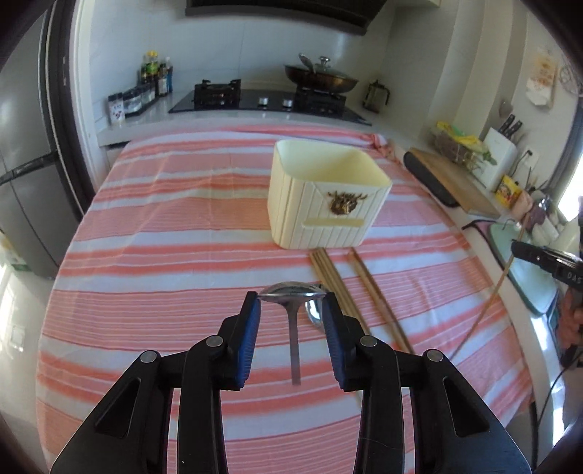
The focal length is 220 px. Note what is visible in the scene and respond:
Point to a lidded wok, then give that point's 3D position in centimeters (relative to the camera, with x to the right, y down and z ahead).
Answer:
(321, 78), at (11.8, -60.0, 66.9)

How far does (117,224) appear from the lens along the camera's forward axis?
314 mm

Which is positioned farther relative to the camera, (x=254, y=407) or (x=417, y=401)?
(x=254, y=407)

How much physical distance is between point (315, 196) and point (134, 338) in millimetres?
287

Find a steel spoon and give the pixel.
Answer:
(293,332)

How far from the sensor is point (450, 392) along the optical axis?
0.149 ft

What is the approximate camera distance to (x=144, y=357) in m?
0.061

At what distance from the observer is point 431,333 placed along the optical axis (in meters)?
0.272

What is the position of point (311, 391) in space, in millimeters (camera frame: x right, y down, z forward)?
(25, 166, 208)

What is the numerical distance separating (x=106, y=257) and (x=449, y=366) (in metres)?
0.403

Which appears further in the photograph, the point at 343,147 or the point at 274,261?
the point at 343,147

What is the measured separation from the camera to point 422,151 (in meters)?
0.619

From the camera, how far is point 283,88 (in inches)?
39.04

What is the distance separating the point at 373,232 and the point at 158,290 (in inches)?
14.57

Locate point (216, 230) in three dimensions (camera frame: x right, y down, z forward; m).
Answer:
(-0.115, -0.017, 0.342)

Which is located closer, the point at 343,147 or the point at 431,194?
the point at 343,147

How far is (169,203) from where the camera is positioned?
14.41 inches

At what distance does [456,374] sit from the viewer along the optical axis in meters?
0.049
